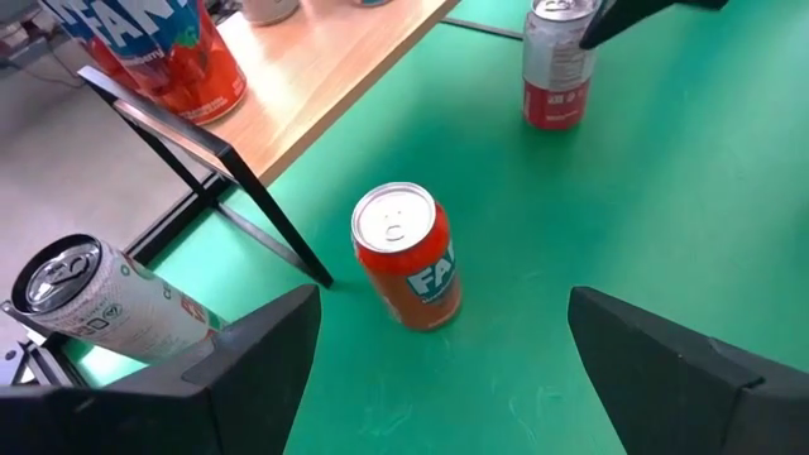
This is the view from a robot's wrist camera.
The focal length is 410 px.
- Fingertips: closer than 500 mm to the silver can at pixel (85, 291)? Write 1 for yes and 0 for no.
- 1
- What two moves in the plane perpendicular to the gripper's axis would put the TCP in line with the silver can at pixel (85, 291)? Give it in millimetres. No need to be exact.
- Left: 196 mm, then down: 57 mm.
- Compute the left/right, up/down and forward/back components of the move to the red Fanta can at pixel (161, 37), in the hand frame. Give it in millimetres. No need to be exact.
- Left: 161 mm, then up: 82 mm, then forward: 175 mm.
